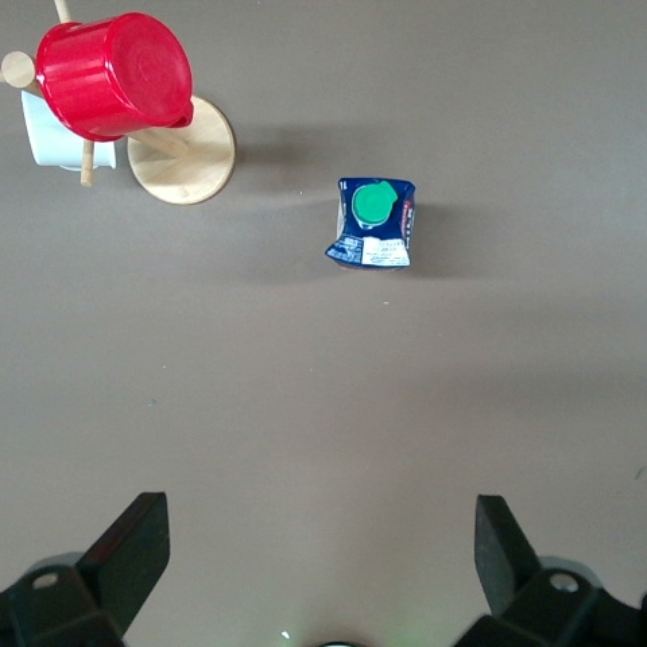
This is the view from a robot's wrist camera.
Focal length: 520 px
Say whether I should move up or down, in my camera's view, to point at the red cup.
up
How far past the fingertips, in the pointing direction, is the red cup (inches)?
approx. 6.4 inches
Is the red cup to the gripper's left or to its right?
left
